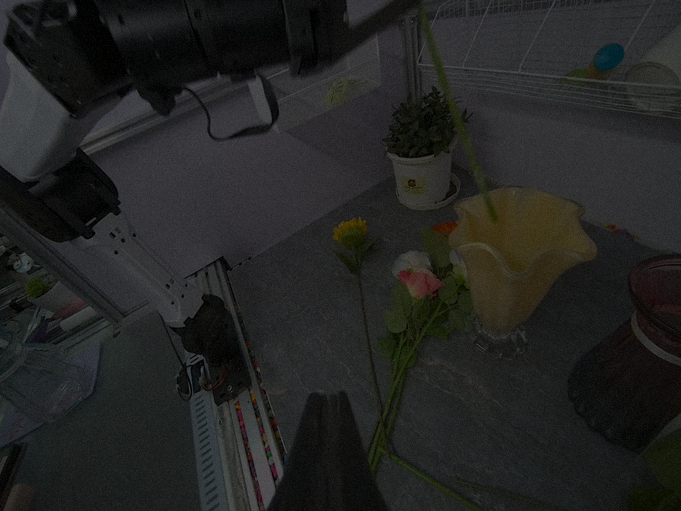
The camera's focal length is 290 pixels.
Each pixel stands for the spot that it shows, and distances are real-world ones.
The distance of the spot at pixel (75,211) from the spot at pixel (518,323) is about 59 centimeters.
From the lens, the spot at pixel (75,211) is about 33 centimeters away.
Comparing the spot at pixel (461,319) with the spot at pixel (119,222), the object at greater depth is the spot at pixel (461,319).
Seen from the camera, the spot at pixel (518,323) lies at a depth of 41 centimeters.
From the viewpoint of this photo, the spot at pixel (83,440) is 53 centimeters away.
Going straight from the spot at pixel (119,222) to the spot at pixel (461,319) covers 55 centimeters.
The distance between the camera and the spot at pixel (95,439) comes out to 52 centimeters.
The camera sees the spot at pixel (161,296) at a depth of 44 centimeters.
